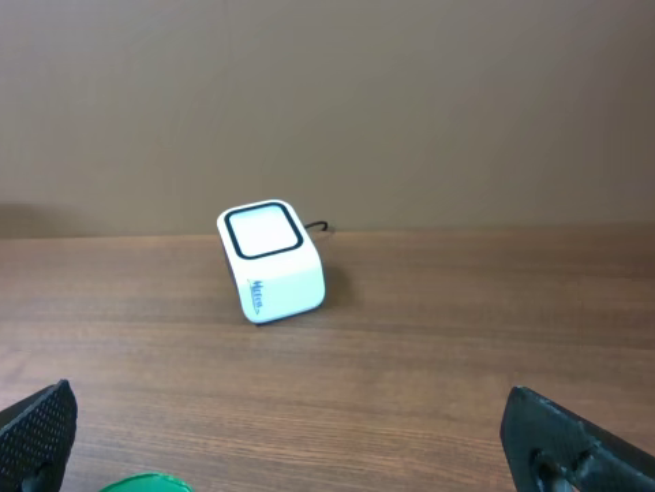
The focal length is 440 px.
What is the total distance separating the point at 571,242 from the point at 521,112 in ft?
0.54

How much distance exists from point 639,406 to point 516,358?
8.2cm

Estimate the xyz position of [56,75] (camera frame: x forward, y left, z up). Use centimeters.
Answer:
(58.8, 38.2, 24.0)

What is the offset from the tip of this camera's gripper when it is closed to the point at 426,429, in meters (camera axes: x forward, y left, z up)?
(0.222, -0.077, -0.094)

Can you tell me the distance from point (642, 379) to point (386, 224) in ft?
1.13

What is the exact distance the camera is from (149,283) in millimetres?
542

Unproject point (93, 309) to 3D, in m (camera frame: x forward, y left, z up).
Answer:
(0.494, 0.273, -0.074)

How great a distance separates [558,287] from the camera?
46.6 centimetres

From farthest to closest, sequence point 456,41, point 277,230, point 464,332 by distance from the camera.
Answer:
point 456,41 > point 277,230 > point 464,332

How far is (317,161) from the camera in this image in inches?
23.57

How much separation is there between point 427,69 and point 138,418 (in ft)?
1.56

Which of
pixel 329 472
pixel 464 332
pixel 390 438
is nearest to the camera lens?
pixel 329 472

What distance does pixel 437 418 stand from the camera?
12.80 inches

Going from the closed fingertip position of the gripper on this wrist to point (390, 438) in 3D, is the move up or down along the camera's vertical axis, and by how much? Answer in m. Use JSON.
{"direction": "down", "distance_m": 0.099}

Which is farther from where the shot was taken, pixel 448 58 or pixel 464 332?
pixel 448 58

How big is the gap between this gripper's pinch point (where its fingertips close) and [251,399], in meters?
0.28

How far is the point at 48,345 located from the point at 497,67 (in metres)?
0.58

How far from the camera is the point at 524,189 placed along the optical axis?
58.2 cm

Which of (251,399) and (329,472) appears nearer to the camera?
(329,472)

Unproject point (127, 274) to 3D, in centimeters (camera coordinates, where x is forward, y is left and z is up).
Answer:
(57.0, 26.8, -3.7)

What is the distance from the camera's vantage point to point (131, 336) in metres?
0.44

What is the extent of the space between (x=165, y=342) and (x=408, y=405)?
0.790 ft

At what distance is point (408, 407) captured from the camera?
0.34 metres

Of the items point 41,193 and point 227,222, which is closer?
point 227,222

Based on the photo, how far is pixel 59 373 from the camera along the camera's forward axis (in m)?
0.40

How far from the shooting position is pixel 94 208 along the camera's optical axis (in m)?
0.68

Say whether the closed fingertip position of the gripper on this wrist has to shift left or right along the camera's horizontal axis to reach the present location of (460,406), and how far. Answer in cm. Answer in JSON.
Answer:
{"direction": "right", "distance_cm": 10.6}
